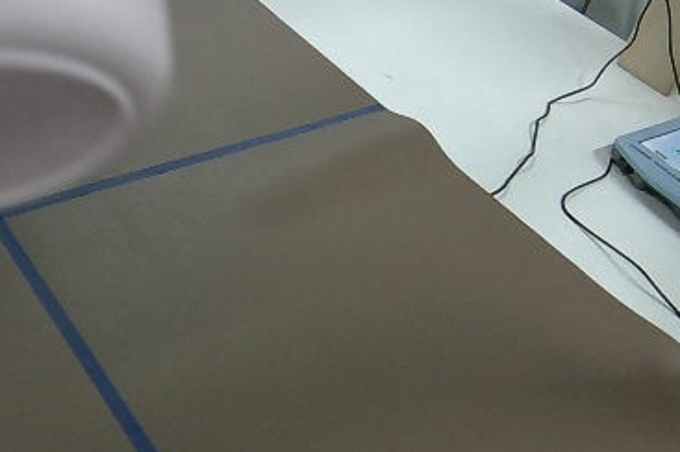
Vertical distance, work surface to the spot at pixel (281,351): 0.000 meters.
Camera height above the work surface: 0.437 meters.
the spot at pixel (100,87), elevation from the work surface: 0.337 meters.
